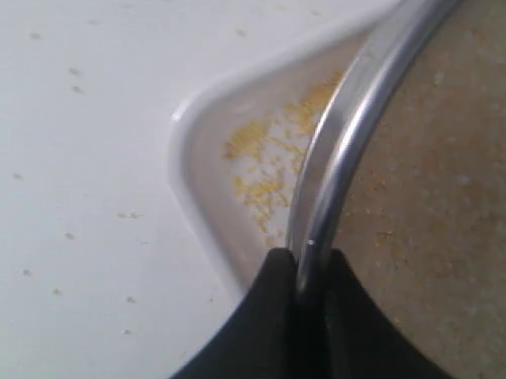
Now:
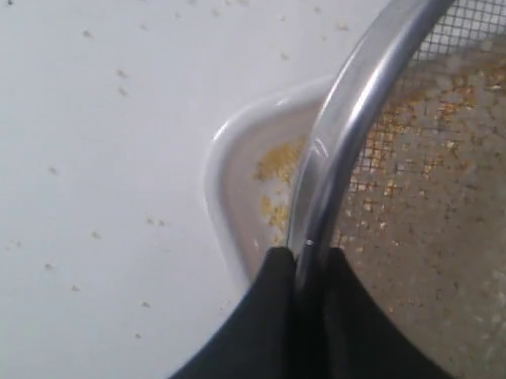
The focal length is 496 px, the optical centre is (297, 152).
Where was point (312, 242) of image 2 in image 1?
moved
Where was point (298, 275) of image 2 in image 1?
on the gripper
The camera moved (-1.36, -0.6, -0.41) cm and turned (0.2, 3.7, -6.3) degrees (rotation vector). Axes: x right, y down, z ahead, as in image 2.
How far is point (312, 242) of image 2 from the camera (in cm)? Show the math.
Same point in image 1: it moved, so can't triangulate
Depth by eye ≈ 9.8 cm
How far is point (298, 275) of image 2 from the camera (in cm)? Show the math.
Same point in image 1: it moves with the camera, so can't triangulate
Depth by eye ≈ 9.9 cm
